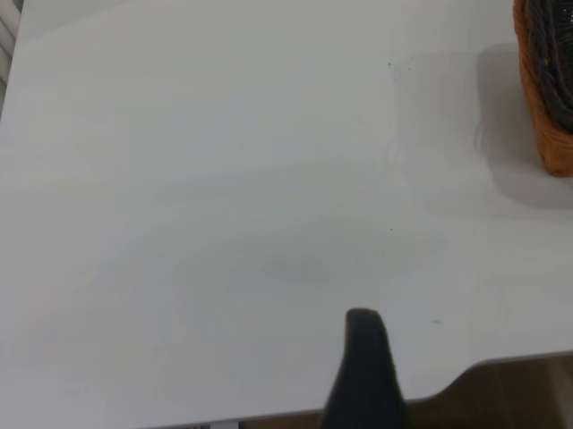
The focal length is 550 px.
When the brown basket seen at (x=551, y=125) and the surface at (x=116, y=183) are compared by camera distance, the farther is the surface at (x=116, y=183).
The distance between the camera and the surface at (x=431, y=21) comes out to 63.5 cm.
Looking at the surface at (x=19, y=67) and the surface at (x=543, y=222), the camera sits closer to the surface at (x=543, y=222).
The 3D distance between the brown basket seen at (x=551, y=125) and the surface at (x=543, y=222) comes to 9.9 cm.
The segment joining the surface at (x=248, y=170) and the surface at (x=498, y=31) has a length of 32.5 cm.
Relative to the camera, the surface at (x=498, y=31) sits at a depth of 62.1 cm.
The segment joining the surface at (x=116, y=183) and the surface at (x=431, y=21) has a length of 39.6 cm.
